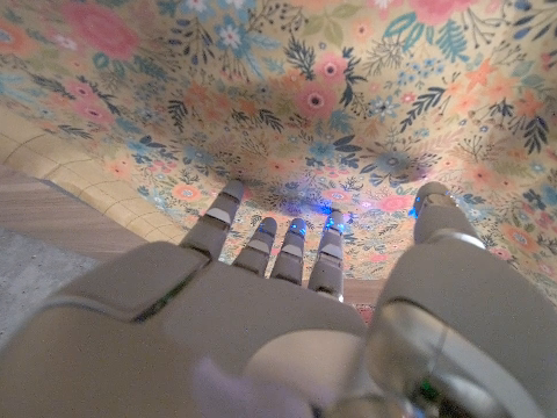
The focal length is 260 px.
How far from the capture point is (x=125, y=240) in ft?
1.24

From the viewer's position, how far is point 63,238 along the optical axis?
40.8 cm

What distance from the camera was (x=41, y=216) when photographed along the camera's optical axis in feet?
1.09

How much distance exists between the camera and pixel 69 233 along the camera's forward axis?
383 mm

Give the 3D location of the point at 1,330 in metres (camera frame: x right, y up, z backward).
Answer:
(-0.377, -0.156, -0.401)

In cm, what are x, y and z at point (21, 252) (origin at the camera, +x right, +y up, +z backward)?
(-36.9, -6.0, -42.2)

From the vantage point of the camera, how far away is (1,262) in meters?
0.40

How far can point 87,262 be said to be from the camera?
19.82 inches

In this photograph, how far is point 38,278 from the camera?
1.443 feet

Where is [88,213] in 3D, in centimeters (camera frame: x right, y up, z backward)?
(-19.8, -0.5, -30.0)

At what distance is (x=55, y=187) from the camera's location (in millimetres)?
257

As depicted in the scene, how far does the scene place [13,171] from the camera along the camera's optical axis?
0.24 metres
